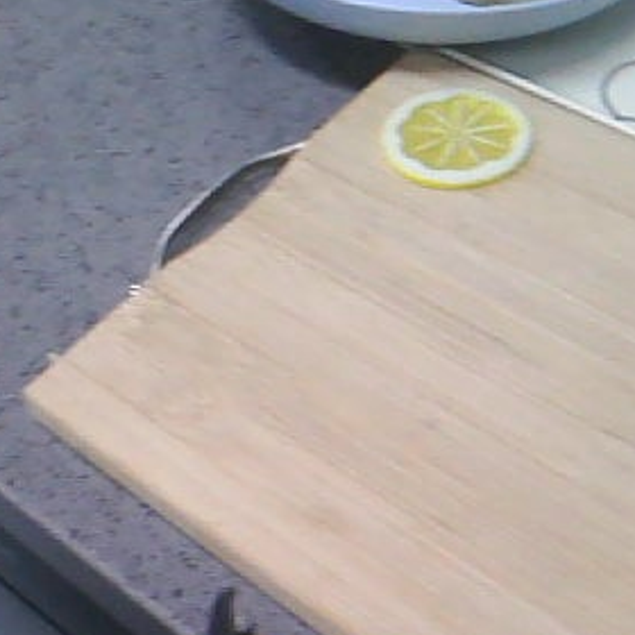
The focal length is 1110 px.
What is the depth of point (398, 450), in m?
0.37
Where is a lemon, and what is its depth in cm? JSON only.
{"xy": [450, 139], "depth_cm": 44.8}
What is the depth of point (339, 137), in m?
0.46
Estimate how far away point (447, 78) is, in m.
0.47
